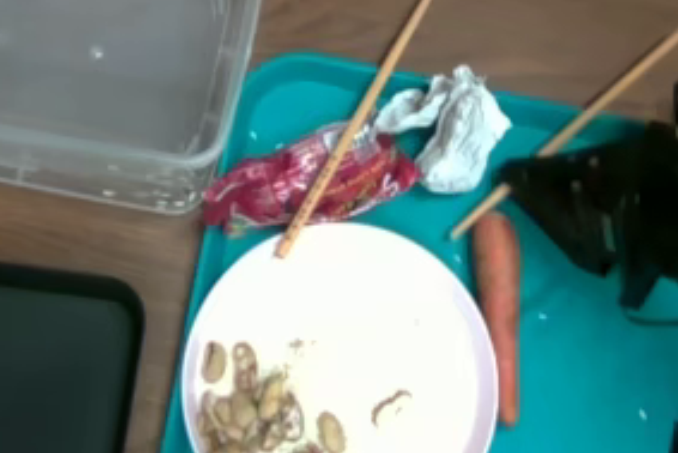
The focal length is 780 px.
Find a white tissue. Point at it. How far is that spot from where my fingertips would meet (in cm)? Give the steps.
Where the fingertips would meet: pixel (293, 436), depth ≈ 9.5 cm
White tissue: pixel (456, 106), depth ≈ 47.4 cm
Forward = object depth - fingertip depth = 47.4 - 9.5 = 37.9 cm
Right of the fingertips ≈ 9.5 cm
Down from the fingertips ≈ -6.7 cm
Straight-line distance = sqrt(forward^2 + right^2 + down^2) = sqrt(37.9^2 + 9.5^2 + (-6.7)^2) = 39.6 cm
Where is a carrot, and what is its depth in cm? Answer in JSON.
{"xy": [494, 250], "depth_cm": 48.1}
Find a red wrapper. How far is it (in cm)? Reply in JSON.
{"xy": [255, 197], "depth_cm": 47.2}
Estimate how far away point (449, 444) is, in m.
0.46
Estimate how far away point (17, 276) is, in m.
0.46
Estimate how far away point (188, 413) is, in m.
0.44
